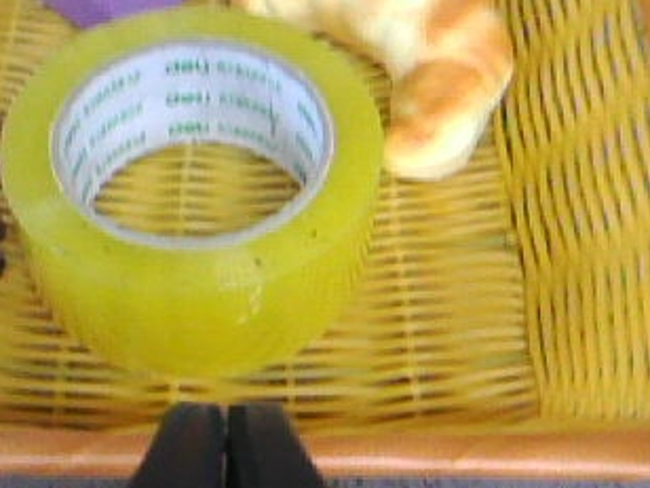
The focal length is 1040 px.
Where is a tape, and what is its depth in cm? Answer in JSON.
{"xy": [224, 303], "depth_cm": 26.9}
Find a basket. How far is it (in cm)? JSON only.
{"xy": [553, 322], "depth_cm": 29.7}
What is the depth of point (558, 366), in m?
0.289
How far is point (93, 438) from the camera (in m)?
0.226
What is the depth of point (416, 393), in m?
0.296
